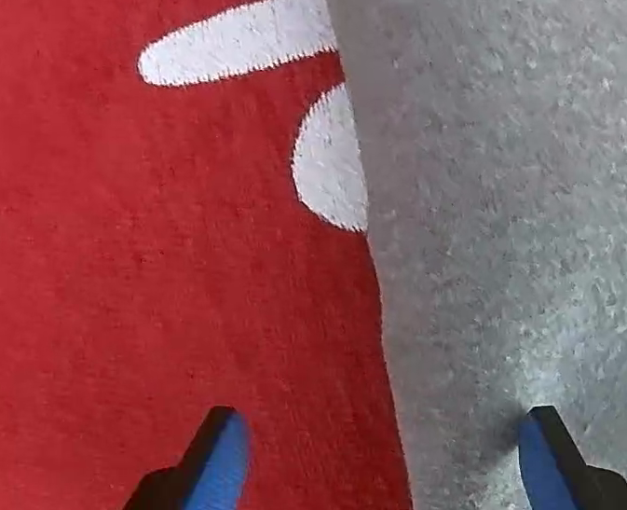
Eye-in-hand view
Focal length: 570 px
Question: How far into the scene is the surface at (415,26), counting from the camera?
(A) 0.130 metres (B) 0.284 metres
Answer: (A)

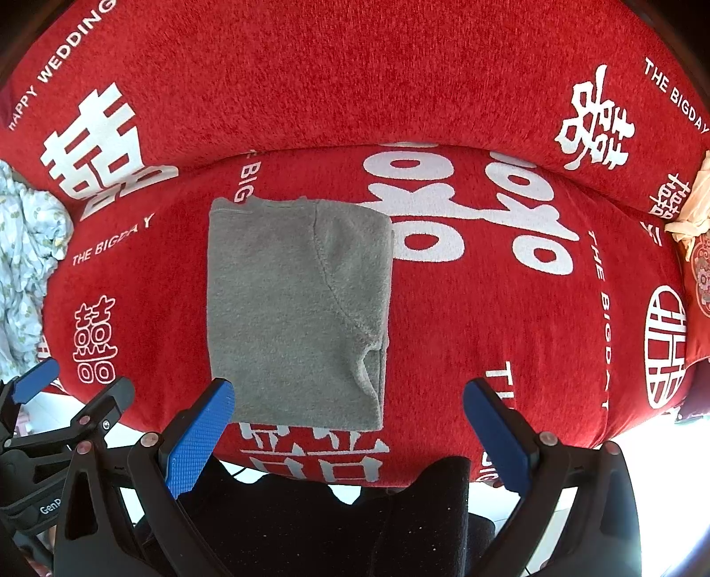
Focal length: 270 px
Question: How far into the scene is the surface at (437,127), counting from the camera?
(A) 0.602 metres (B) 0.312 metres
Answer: (B)

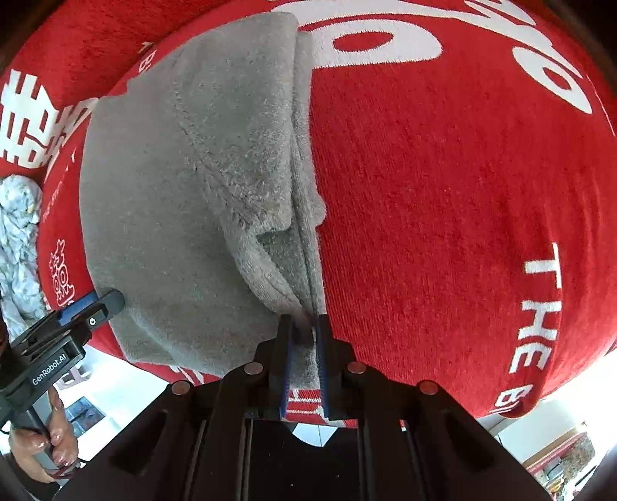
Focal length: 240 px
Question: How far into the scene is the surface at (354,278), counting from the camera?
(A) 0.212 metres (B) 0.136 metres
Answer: (B)

